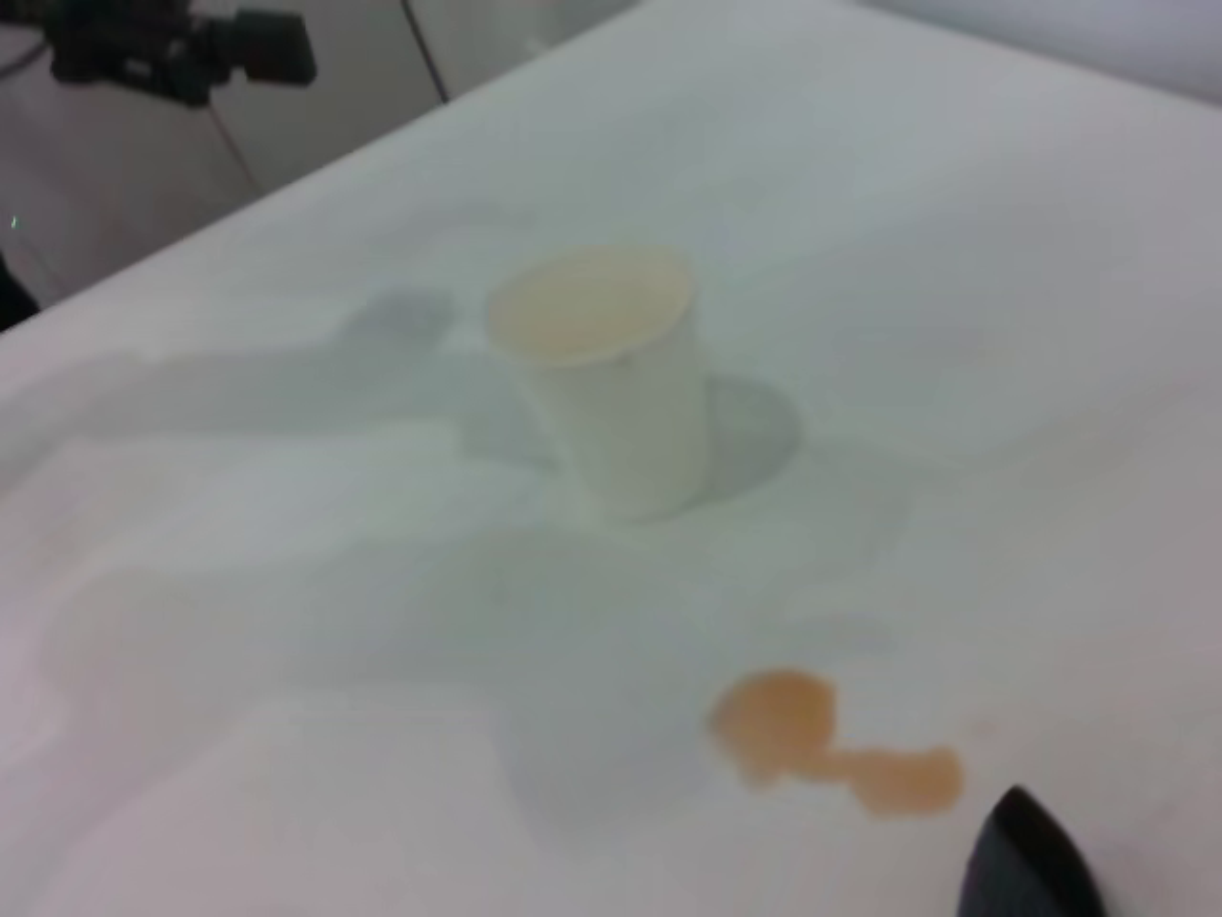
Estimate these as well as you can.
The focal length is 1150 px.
Input: What should the robot do to move the cup at pixel 596,325 to where the stain at pixel 774,721 is? Give the distances along the camera's left/right, up/down and forward/back. Give it in m.
Output: 0.055 right, 0.126 down, 0.061 back
Input: With the gripper camera view in mind, would the cup be narrower than 0.03 metres? Answer yes or no.
Output: no
